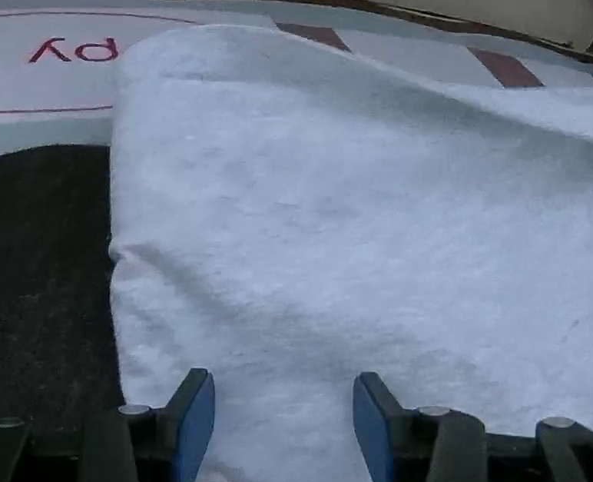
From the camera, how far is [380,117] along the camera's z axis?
0.667 feet

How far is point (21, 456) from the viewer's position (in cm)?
8.1

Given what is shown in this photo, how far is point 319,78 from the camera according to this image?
0.202 m

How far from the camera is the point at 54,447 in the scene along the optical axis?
91mm

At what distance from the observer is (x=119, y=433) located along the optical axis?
0.090 m

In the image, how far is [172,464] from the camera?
9.2 centimetres

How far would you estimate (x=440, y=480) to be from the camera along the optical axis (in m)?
0.076

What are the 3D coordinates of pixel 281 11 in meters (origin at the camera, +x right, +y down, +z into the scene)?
(-0.010, -0.165, 0.385)

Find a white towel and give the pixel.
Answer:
(386, 255)

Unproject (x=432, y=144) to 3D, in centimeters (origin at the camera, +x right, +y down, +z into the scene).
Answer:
(5.0, -3.6, 20.5)

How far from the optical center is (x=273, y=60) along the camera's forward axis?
202mm
